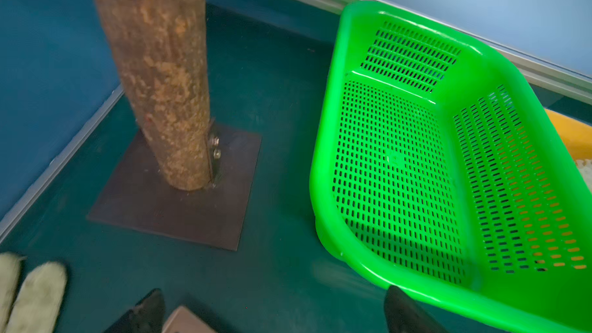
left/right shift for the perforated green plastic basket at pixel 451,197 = 240mm right
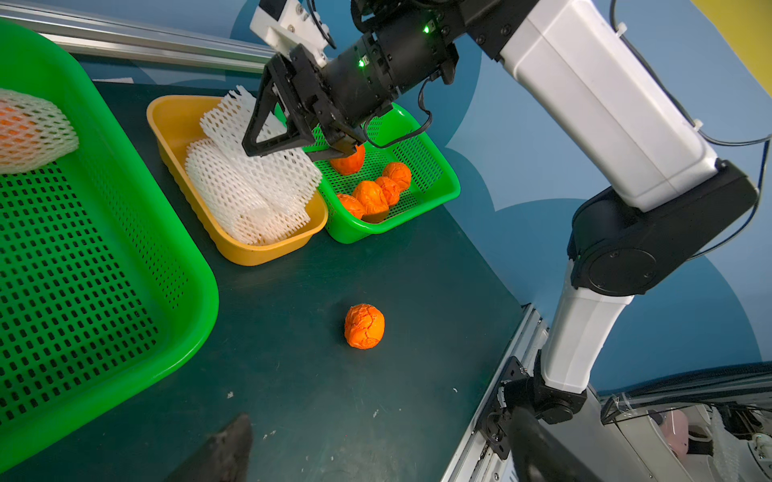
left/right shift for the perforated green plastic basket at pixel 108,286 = 284mm left
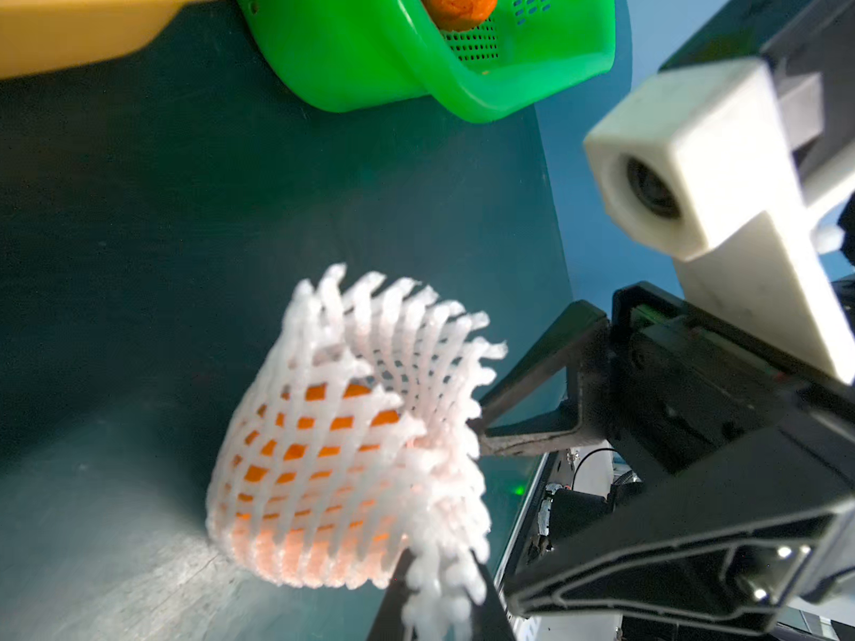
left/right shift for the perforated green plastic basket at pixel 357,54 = 32mm left
